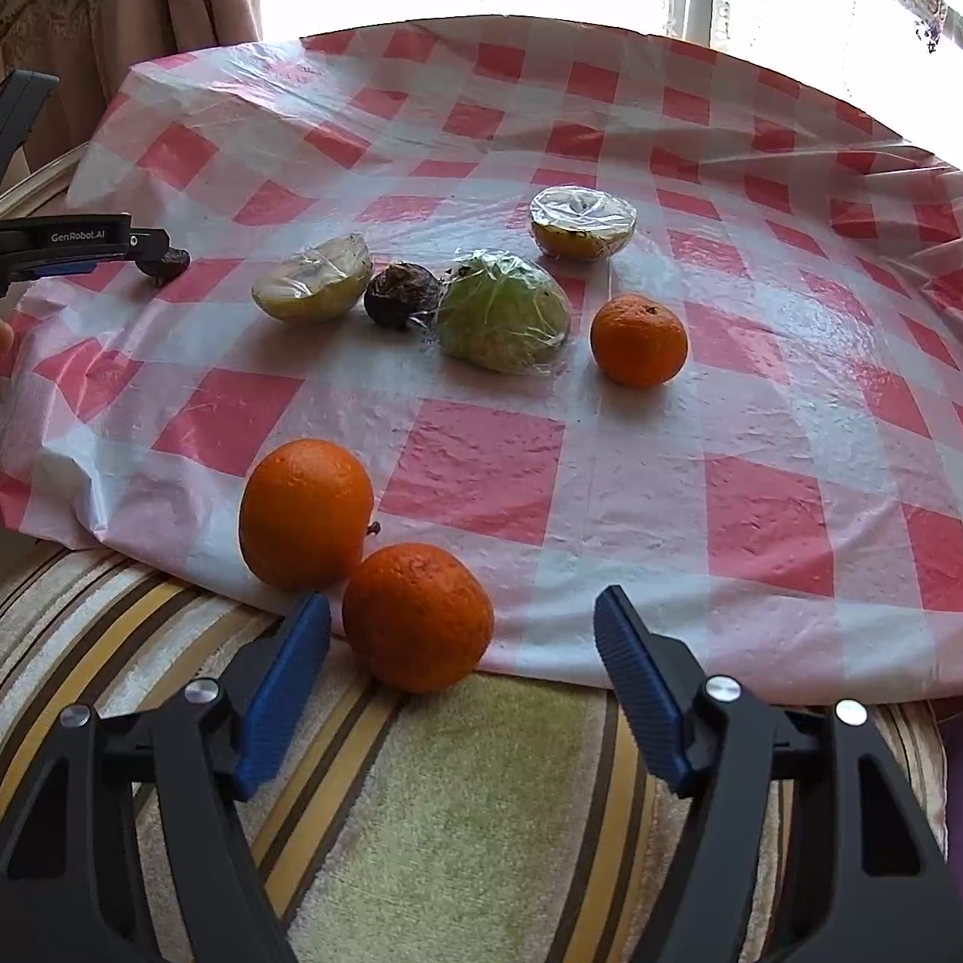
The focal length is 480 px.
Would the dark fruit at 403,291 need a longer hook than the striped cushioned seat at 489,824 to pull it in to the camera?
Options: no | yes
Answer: yes
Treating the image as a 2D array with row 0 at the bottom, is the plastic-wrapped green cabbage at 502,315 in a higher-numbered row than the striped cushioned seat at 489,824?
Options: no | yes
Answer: yes
